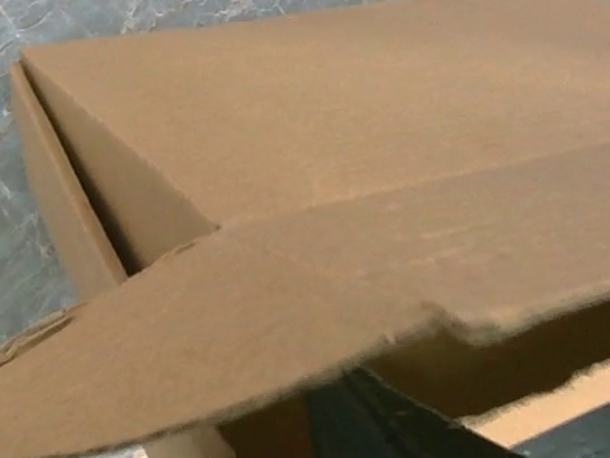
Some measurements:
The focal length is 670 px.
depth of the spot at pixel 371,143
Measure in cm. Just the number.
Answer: 15.3
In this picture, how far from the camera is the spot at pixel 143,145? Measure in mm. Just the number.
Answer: 149
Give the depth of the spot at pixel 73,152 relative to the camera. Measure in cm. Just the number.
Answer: 18.8
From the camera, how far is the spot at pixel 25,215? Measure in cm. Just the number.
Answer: 27.5
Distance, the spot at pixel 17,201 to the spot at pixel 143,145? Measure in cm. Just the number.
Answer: 15.3
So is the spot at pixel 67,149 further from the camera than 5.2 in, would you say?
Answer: yes
